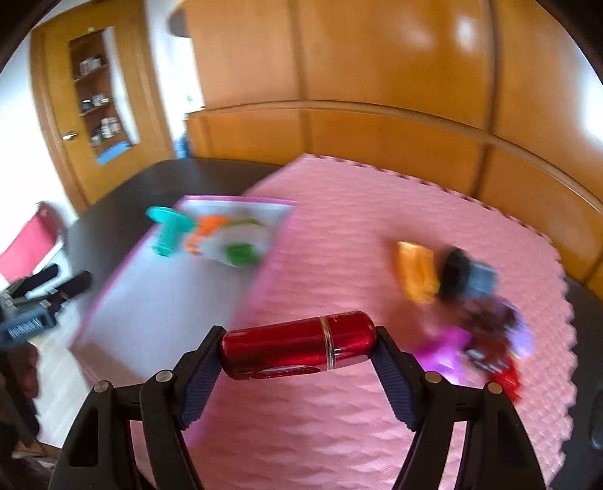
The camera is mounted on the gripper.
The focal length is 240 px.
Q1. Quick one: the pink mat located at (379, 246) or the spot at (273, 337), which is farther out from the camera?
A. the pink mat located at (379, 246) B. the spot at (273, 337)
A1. A

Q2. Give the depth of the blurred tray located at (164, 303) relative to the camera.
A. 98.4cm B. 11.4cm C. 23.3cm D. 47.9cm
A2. C

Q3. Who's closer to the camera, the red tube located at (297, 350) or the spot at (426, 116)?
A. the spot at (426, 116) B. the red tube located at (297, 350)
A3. B

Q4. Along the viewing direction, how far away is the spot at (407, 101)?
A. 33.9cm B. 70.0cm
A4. A

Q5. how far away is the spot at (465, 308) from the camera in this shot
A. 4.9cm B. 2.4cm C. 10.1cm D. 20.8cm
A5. D

